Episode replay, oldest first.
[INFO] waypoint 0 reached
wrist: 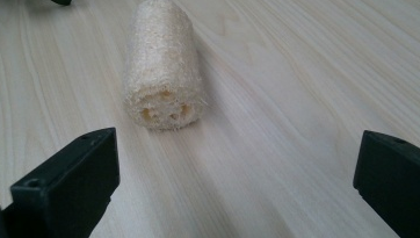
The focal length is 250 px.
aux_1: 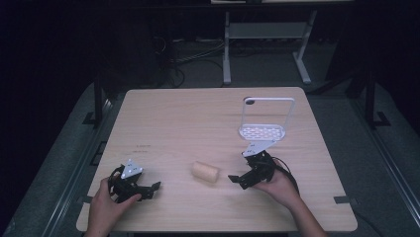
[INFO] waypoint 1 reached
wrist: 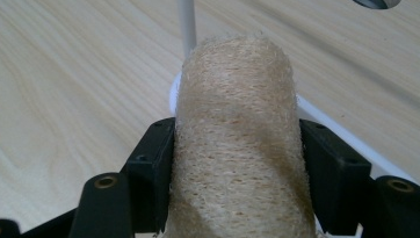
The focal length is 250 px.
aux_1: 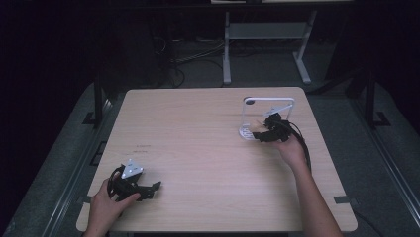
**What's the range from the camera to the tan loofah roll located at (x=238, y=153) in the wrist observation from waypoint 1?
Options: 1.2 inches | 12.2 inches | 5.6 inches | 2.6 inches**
2.6 inches

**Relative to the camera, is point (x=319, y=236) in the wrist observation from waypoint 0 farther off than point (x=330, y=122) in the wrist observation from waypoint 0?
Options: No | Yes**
No

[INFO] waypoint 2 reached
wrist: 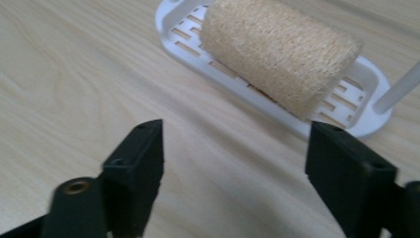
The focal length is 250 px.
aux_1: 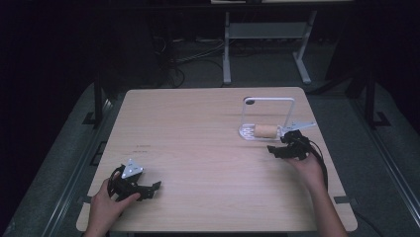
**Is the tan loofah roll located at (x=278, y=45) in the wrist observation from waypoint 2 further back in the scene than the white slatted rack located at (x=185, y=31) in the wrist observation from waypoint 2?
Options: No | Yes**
No

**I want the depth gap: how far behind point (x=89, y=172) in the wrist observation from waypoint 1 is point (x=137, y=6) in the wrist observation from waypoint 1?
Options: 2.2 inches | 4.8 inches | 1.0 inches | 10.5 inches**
2.2 inches

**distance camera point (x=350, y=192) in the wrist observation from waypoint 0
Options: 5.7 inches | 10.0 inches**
5.7 inches

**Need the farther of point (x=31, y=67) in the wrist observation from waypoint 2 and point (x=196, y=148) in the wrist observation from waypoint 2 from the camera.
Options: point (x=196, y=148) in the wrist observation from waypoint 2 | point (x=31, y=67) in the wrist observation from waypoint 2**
point (x=31, y=67) in the wrist observation from waypoint 2

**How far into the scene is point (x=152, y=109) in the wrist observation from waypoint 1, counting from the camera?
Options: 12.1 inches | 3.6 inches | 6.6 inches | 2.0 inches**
6.6 inches

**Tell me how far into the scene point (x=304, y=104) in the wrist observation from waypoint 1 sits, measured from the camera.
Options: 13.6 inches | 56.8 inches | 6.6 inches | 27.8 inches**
6.6 inches

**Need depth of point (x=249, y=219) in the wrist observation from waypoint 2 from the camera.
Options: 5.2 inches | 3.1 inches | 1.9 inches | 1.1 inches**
5.2 inches

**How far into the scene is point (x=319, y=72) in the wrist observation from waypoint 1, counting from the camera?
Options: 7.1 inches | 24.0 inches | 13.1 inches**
7.1 inches

